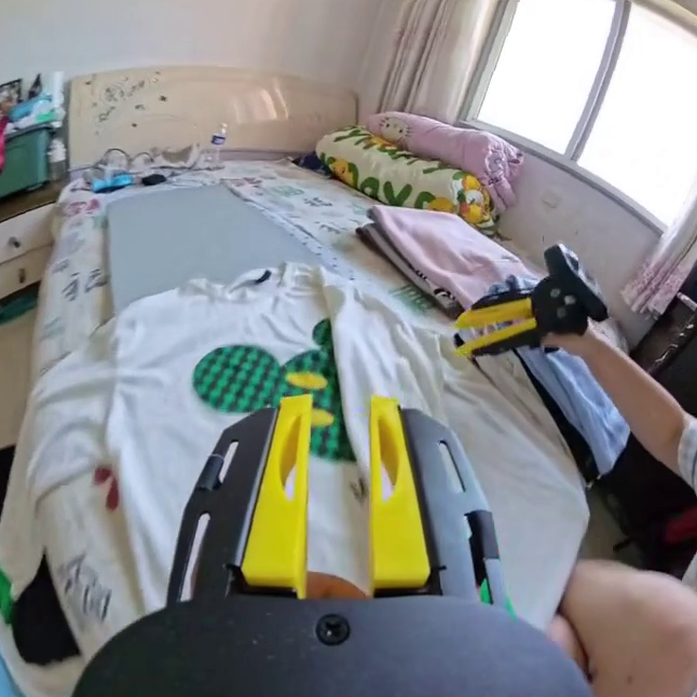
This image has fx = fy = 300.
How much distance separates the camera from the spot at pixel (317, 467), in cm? 30.7 centimeters
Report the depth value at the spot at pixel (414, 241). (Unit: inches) 30.6 inches
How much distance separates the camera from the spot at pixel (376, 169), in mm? 1383 millimeters
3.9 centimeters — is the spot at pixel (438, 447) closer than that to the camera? Nope
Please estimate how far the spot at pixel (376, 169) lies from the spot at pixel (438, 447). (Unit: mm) 1590 millimeters
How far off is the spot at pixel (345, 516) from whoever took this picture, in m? 0.275 meters
